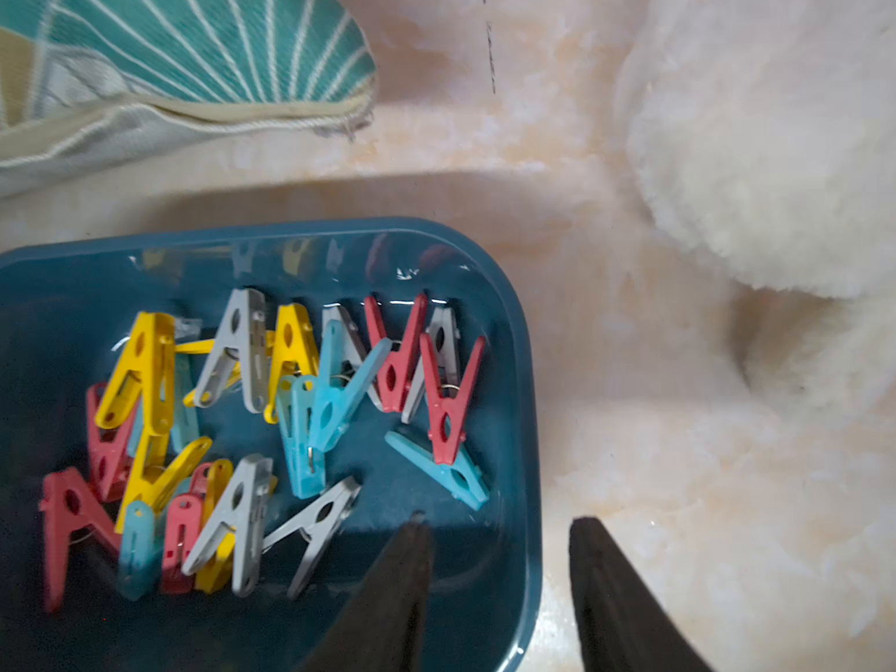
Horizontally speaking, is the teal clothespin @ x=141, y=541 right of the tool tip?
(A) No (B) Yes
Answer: (A) No
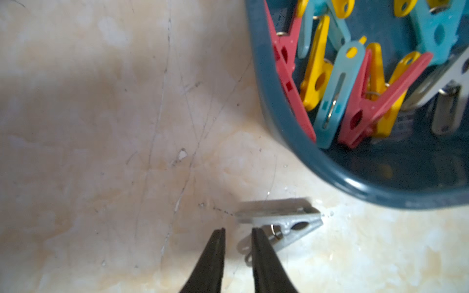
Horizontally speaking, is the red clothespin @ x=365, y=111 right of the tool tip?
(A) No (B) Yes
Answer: (B) Yes
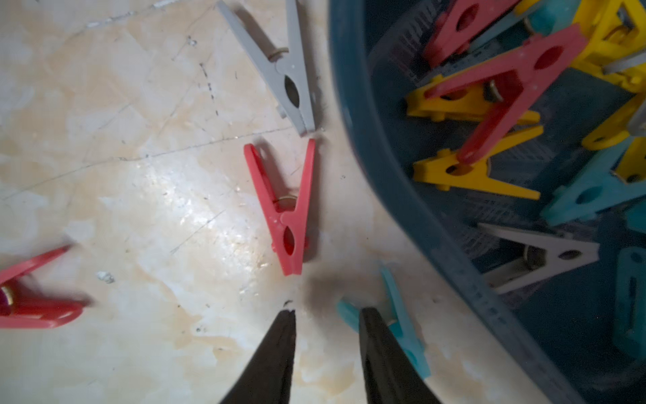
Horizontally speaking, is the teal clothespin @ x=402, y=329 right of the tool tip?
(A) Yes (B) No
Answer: (A) Yes
